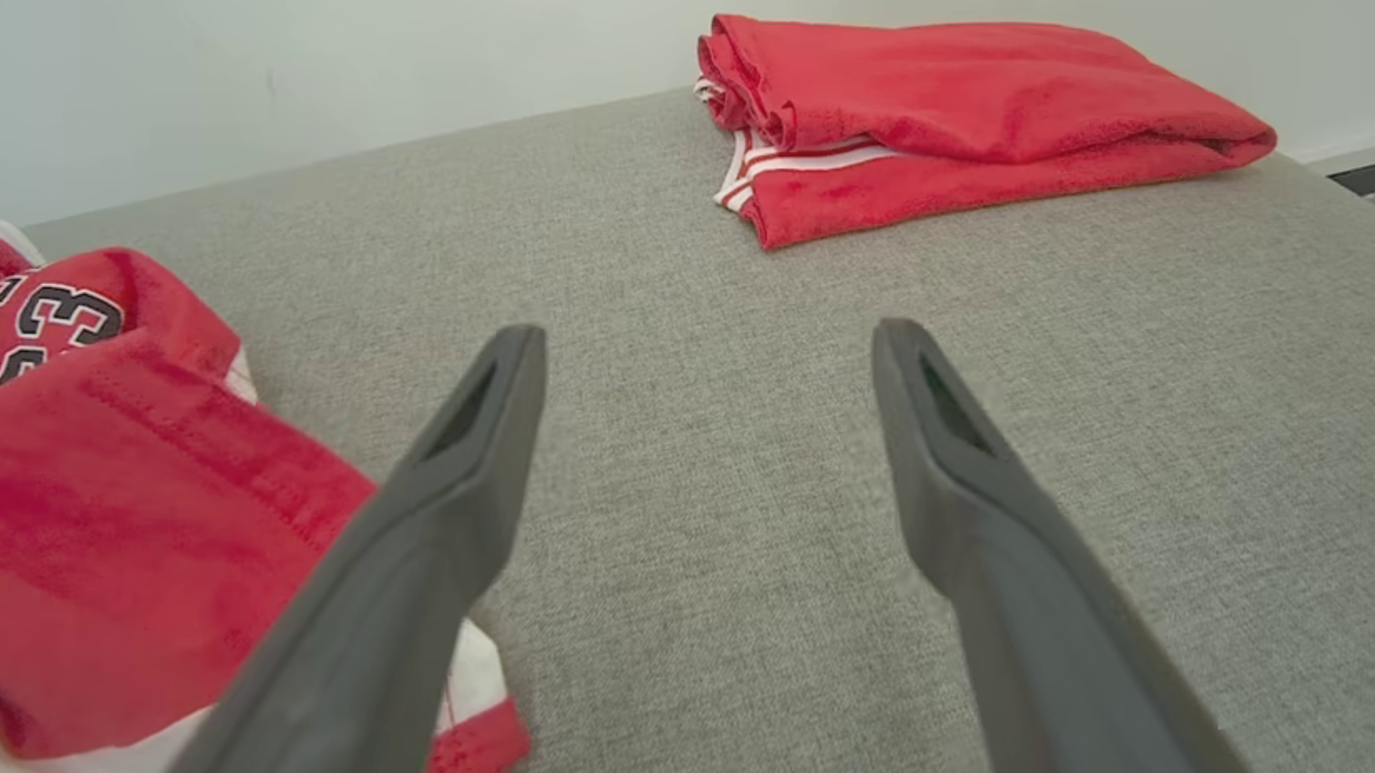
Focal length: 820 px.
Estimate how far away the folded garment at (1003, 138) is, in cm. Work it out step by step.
True size ~ 22.5 cm
Opposite edges: (726, 131), (1275, 145)
Size in the image = sqrt((1275 - 726)**2 + (145 - 131)**2) = 549 px
Distance from the camera = focal length * true size / size in the image = 820 * 22.5 / 549 = 33.6 cm
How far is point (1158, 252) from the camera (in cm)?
27.5
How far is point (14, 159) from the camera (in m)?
0.556
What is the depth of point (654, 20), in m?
0.604
